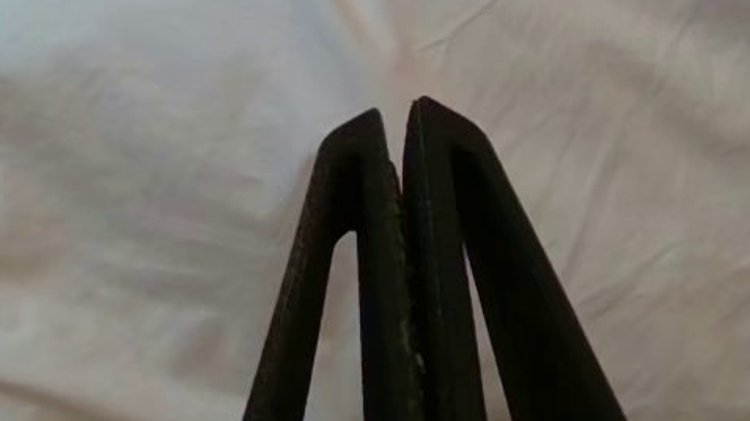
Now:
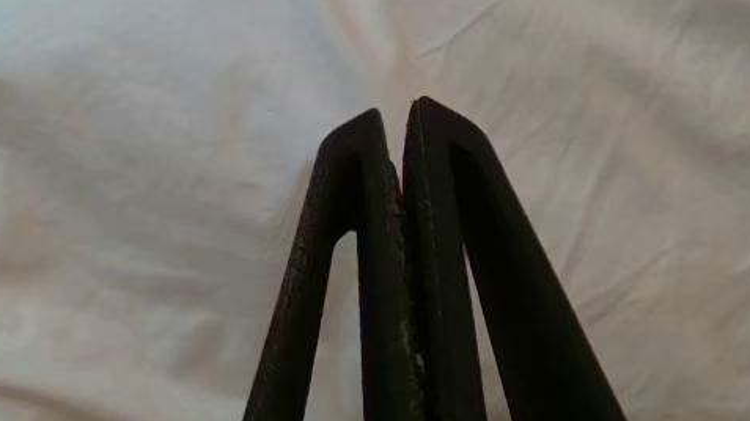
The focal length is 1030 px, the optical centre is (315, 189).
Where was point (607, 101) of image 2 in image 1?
[609, 95]
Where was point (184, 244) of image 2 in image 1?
[185, 239]
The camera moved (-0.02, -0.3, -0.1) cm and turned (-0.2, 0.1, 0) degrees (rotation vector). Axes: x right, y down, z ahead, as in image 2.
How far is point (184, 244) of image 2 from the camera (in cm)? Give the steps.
In image 1: (185, 239)
Lens distortion: small
Without the rotation = (185, 239) rotated by (0.2, -0.1, 0) degrees = (183, 235)
Disparity in y = 235 - 244 = -9 px, too small to triangulate
Depth by eye ≈ 35.9 cm
